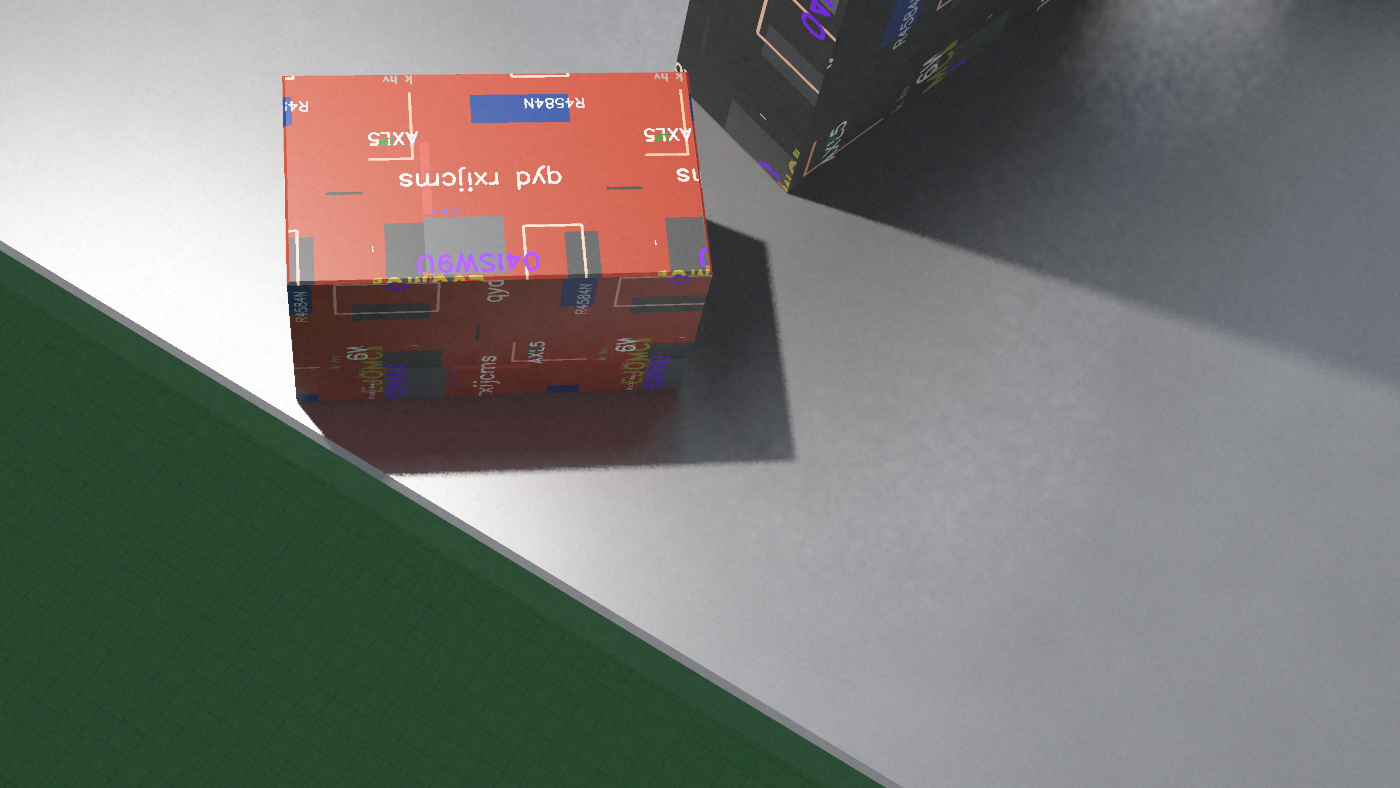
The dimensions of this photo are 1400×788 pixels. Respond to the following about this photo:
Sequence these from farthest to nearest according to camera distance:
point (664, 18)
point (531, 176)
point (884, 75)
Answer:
point (664, 18)
point (884, 75)
point (531, 176)

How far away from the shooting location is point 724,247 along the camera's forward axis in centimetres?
66.9

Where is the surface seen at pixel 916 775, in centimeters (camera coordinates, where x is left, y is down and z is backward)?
(-6.1, 10.8, -60.0)

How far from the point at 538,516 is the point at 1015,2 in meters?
0.239

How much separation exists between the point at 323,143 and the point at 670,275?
10.2 centimetres

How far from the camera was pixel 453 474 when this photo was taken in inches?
24.48

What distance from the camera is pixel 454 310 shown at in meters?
0.584

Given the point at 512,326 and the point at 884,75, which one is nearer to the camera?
the point at 512,326

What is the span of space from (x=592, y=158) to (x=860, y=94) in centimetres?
10.8

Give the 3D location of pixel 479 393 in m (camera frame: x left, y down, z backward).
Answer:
(0.066, 0.000, -0.632)

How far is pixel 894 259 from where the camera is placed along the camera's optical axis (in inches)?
26.57

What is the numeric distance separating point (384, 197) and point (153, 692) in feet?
3.292

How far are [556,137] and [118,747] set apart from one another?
3.307 ft

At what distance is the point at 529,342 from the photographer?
23.86 inches

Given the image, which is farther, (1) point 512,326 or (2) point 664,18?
(2) point 664,18

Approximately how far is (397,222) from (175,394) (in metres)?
1.075

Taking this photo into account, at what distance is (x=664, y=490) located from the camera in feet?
2.062

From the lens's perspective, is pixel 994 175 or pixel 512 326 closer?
pixel 512 326

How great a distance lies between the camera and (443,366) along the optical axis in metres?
0.614

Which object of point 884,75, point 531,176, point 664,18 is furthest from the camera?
point 664,18

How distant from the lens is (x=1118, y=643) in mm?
626

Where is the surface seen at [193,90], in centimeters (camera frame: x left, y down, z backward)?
(16.0, -9.6, -66.8)

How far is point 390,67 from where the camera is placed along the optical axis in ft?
2.237
